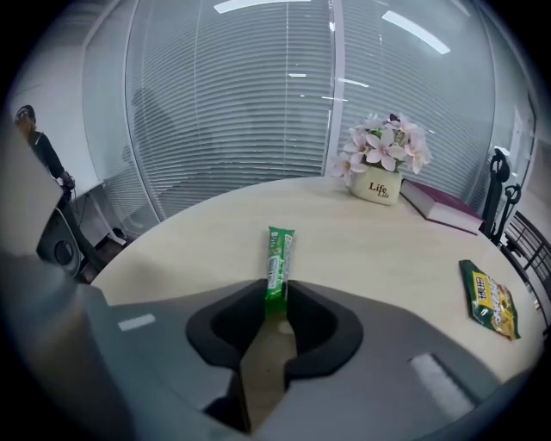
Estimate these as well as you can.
Which is at a greater distance from the camera, point column 298, row 116 or point column 331, row 193?
A. point column 331, row 193
B. point column 298, row 116
B.
From the camera's point of view, is point column 232, row 279 or point column 278, row 175 farther away?
A. point column 278, row 175
B. point column 232, row 279
A.
Depth to point column 241, row 220, please.
A. 20.0 cm
B. 10.0 cm
C. 14.1 cm
A.
